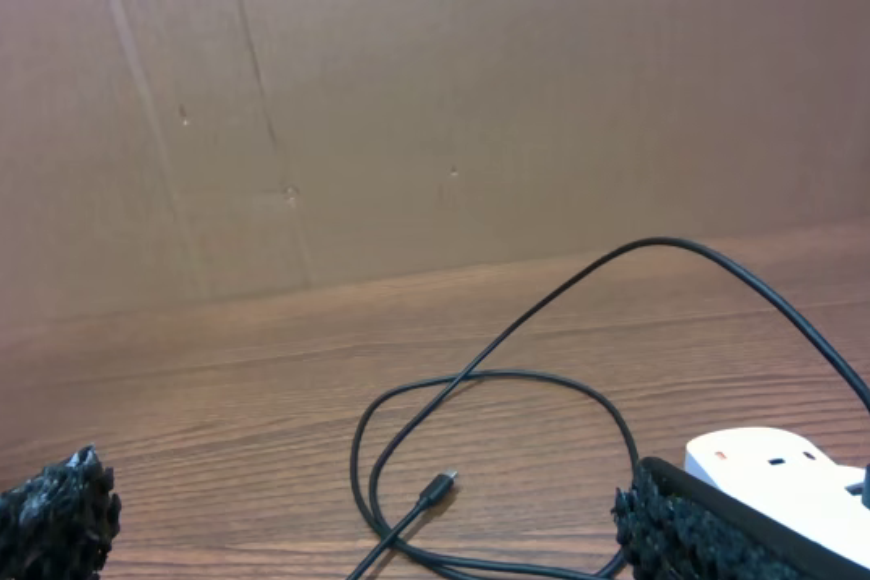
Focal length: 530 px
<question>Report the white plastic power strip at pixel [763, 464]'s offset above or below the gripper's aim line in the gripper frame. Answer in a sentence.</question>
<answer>For the arm to point straight at the white plastic power strip at pixel [763, 464], its up/down shift in the gripper frame is 12.6 cm down.</answer>
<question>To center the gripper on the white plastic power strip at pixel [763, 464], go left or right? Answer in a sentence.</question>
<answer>To bring the tool in line with the white plastic power strip at pixel [763, 464], nudge it right.</answer>
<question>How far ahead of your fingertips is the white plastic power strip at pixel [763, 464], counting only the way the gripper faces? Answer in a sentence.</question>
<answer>The gripper's remaining advance to be level with the white plastic power strip at pixel [763, 464] is 14.0 cm.</answer>
